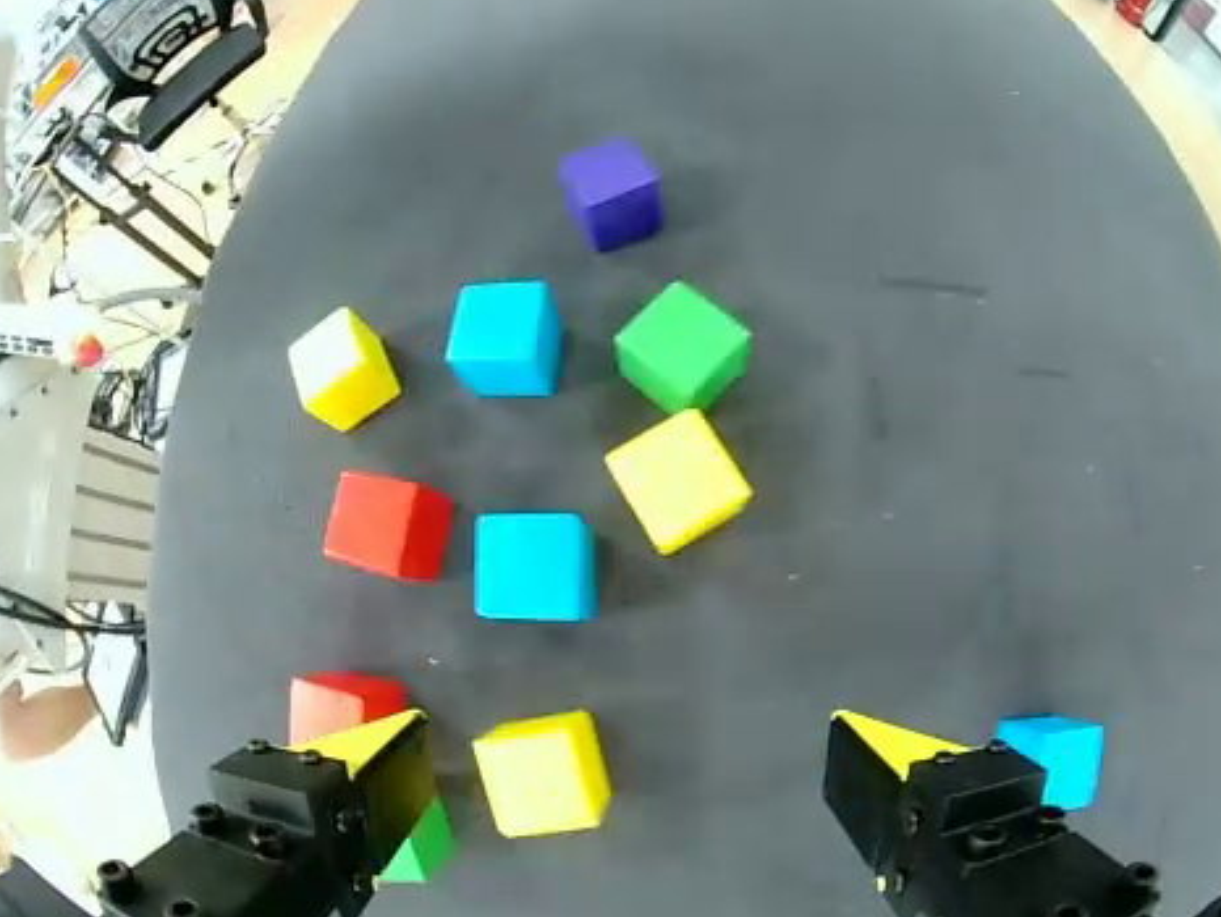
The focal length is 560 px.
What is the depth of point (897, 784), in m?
0.07
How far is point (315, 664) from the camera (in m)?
0.18
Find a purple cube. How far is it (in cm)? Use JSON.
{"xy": [611, 184], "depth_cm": 17.2}
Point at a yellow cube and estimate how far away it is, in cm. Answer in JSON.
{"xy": [679, 480], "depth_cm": 15.2}
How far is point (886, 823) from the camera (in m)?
0.07
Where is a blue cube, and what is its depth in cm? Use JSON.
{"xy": [535, 559], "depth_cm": 15.1}
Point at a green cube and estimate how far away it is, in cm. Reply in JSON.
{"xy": [679, 349], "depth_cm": 15.9}
